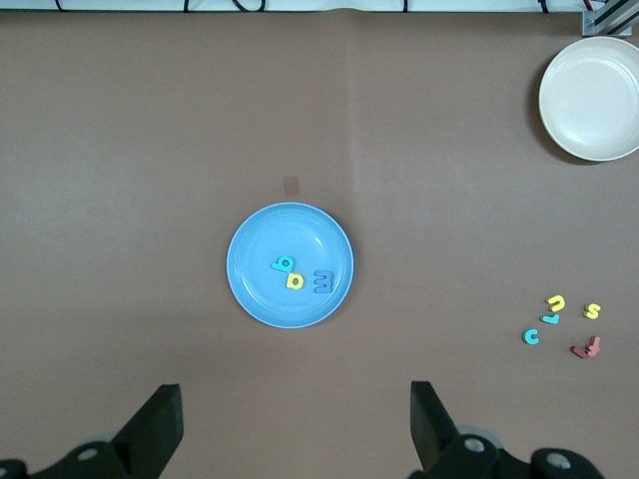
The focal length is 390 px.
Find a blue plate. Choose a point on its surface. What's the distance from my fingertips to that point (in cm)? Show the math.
Where the fingertips would meet: at (298, 390), depth ≈ 16.4 cm
Blue plate: at (290, 259), depth ≈ 62.0 cm
Ahead = object depth − fingertip depth = 62.0 − 16.4 = 45.6 cm
Right of the fingertips ≈ -4.2 cm
Down from the fingertips ≈ -3.6 cm
Distance = √(ahead² + right² + down²) = √(45.6² + (-4.2)² + (-3.6)²) = 45.9 cm
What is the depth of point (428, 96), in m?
0.630
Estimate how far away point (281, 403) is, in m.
0.633
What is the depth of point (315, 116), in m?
0.628
